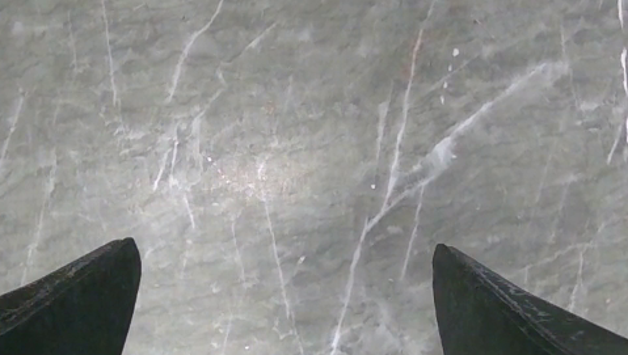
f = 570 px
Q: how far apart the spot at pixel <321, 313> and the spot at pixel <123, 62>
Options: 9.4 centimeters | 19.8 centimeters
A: 19.8 centimeters
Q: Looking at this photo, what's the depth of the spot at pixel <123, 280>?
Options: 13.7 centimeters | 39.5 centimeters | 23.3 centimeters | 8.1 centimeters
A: 13.7 centimeters
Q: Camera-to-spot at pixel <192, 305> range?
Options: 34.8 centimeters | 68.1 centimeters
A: 34.8 centimeters
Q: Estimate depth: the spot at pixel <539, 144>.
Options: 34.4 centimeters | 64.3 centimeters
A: 34.4 centimeters
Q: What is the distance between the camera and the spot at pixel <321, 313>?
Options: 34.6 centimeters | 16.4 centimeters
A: 34.6 centimeters
